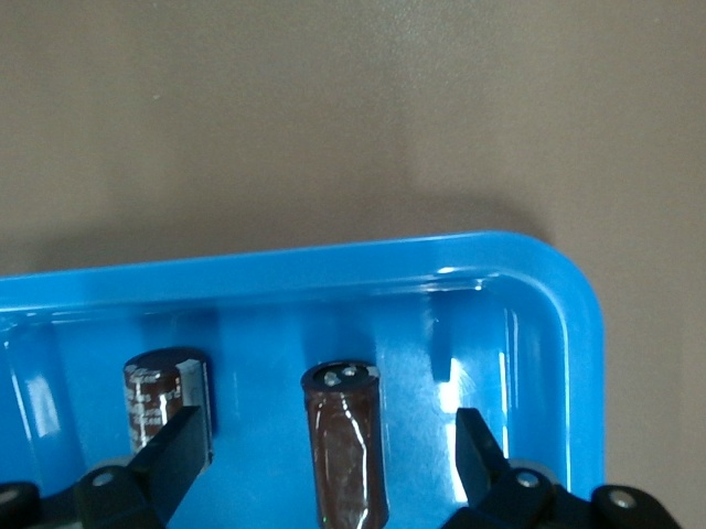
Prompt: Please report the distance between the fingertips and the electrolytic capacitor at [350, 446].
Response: 18 mm.

